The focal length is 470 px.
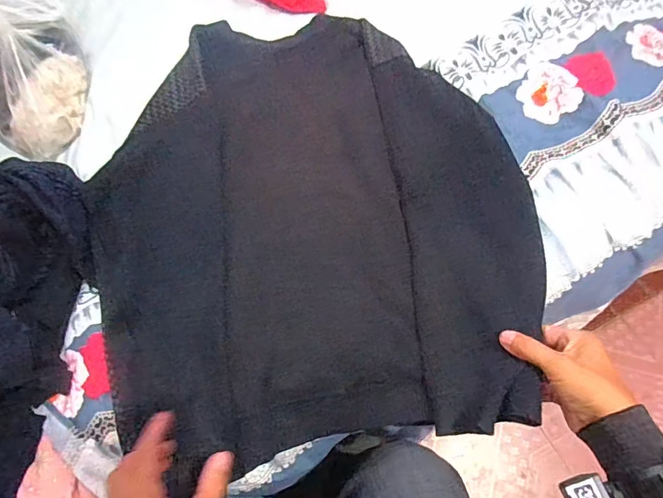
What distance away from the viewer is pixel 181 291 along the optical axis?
556 millimetres

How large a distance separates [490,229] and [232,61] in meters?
0.418

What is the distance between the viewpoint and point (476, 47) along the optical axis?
70.7 cm

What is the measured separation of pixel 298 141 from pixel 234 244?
0.552ft

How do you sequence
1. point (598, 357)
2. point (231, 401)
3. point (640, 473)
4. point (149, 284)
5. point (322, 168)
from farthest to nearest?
point (322, 168), point (149, 284), point (231, 401), point (598, 357), point (640, 473)

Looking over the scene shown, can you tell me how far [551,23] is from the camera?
0.711 m

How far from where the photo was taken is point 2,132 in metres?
0.652

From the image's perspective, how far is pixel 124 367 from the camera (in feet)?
1.767

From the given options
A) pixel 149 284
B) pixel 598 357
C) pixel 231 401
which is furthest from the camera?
pixel 149 284

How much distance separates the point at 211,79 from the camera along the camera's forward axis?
65.0 cm

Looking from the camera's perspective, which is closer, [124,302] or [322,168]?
[124,302]

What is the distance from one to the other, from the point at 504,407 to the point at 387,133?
0.377 m

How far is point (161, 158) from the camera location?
2.001ft

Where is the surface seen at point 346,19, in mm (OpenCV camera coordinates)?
(22, -338, 730)

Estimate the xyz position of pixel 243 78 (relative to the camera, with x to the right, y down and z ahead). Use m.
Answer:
(-0.121, -0.231, 0.665)

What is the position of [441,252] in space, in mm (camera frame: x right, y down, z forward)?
(134, 6, 574)

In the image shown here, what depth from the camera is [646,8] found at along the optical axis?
743mm

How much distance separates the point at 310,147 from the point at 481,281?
28.1 cm

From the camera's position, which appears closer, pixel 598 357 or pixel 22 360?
pixel 598 357

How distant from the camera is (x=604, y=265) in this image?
0.622m

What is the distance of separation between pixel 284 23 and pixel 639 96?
528 millimetres

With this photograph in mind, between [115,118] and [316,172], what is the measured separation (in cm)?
32.8

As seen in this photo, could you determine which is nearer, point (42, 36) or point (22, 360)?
point (22, 360)
